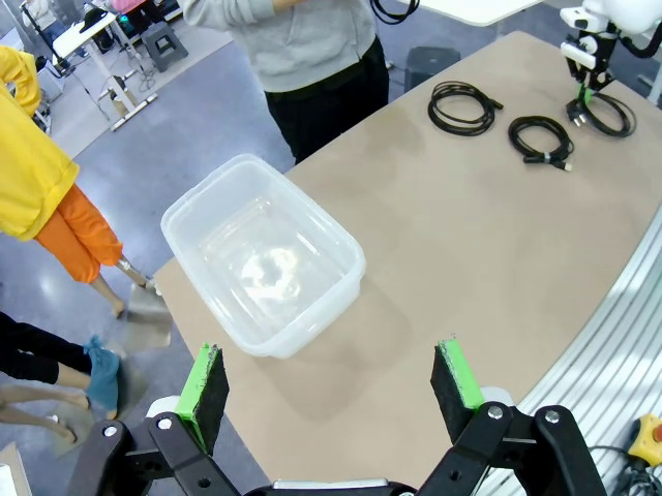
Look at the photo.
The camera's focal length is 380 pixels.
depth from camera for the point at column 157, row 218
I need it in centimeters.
212.7 centimeters.
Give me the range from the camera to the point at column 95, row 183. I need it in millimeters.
2498 millimeters.
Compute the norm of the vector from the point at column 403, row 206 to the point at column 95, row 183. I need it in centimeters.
273.4 centimeters.
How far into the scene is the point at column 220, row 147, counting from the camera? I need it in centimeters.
229.0 centimeters.
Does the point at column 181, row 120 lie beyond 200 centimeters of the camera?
Yes.
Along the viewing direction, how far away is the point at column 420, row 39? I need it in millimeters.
2439 millimeters.
